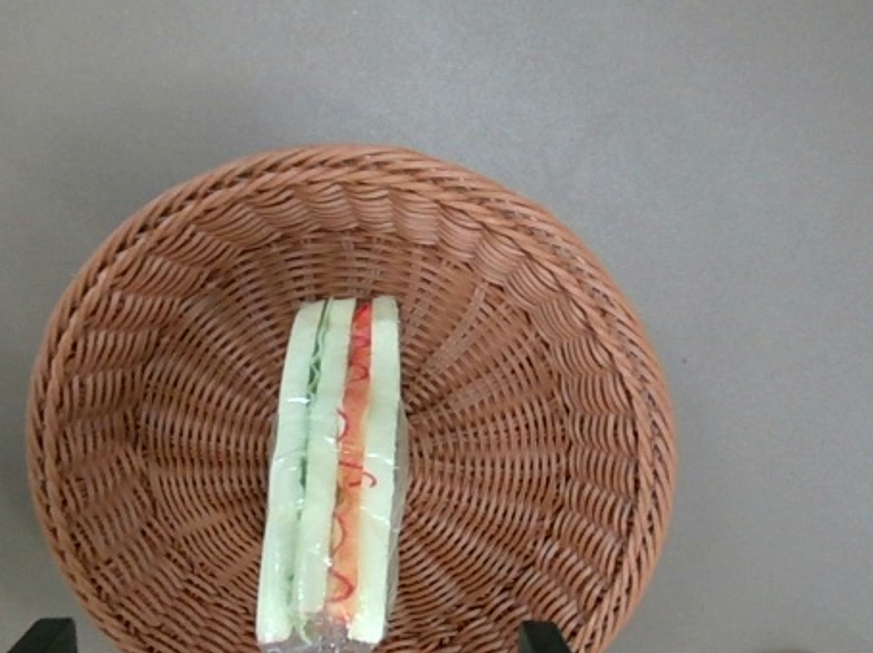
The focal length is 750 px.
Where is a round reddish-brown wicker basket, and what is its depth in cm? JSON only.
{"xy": [122, 404], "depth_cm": 37.3}
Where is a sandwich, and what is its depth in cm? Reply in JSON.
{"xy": [335, 488], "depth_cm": 29.1}
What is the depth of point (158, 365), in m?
0.374
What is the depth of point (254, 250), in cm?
35.5
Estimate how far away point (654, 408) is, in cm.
31.2
